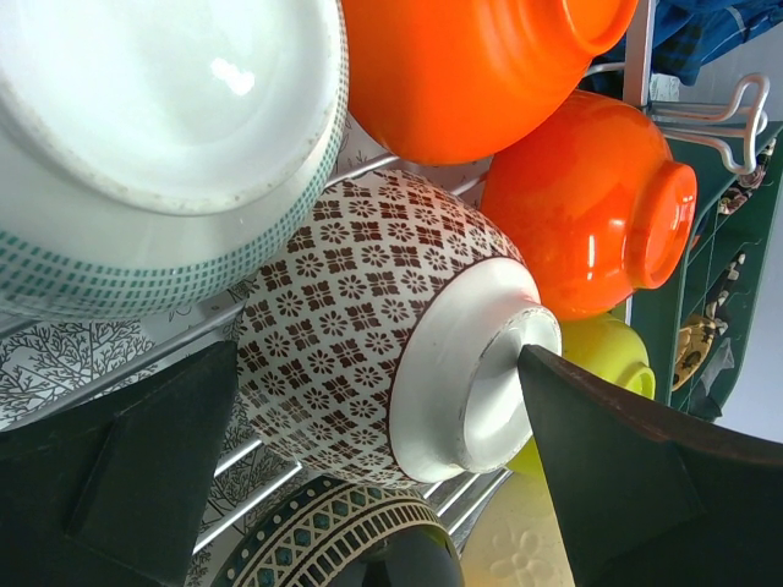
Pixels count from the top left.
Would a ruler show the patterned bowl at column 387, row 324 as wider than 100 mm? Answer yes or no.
no
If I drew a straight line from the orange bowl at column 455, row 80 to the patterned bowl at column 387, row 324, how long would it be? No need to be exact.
7 cm
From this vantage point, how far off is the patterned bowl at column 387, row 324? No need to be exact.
12 cm
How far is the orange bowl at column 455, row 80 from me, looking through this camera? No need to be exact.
13 cm
